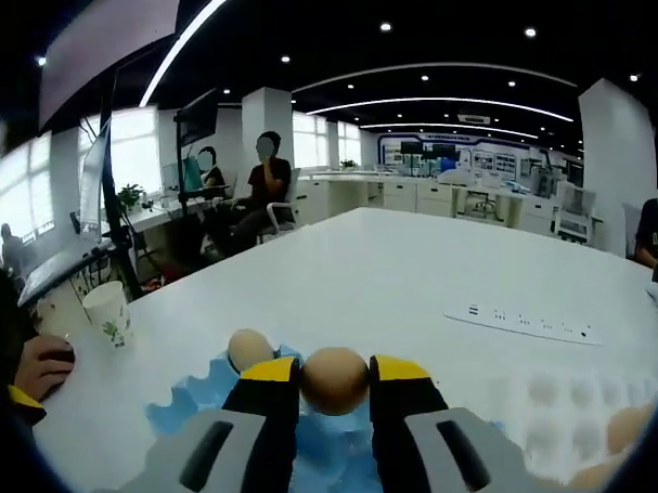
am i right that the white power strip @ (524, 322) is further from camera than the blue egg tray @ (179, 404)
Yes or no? Yes.
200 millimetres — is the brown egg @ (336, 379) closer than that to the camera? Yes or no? Yes.
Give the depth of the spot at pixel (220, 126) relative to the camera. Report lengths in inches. 159.6 inches.
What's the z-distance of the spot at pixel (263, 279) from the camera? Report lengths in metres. 0.396 metres.
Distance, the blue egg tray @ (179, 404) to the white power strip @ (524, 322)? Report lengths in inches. 15.9 inches.
